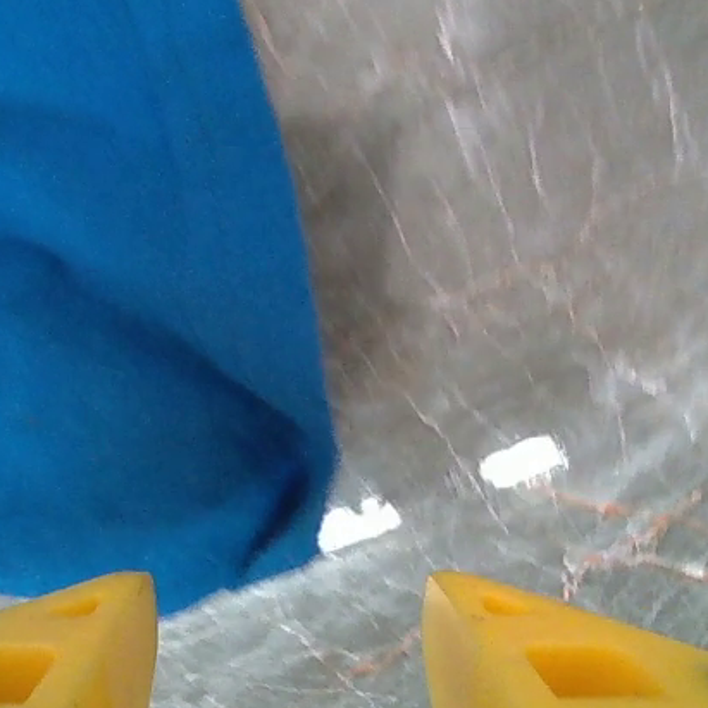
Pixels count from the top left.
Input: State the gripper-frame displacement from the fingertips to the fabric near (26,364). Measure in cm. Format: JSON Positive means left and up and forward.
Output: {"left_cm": 4.8, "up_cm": 1.6, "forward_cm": 4.1}
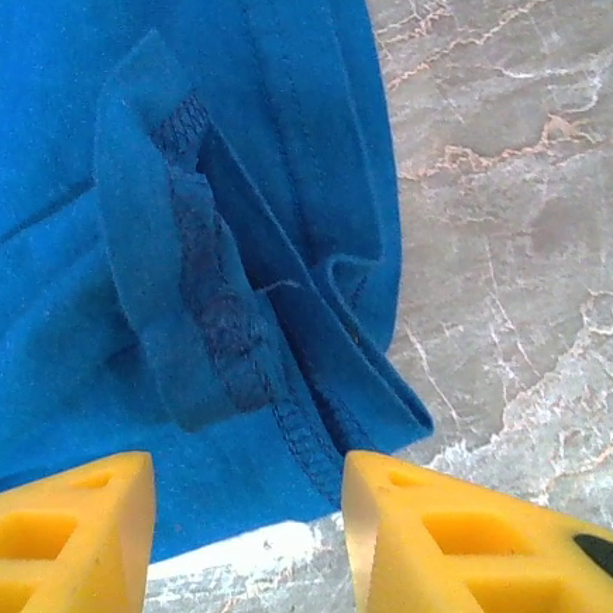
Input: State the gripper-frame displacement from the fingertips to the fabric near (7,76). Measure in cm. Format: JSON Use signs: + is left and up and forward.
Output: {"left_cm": 5.5, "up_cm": 5.7, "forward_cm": 6.4}
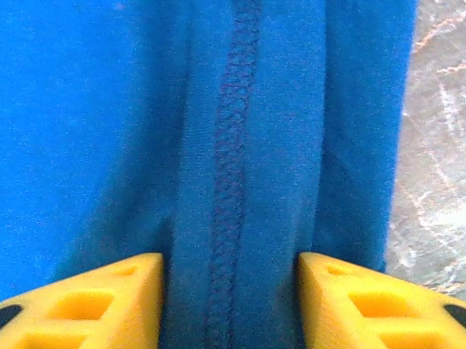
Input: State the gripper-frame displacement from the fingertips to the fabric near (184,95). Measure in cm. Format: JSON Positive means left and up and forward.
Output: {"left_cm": 1.2, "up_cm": 4.4, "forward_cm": 1.8}
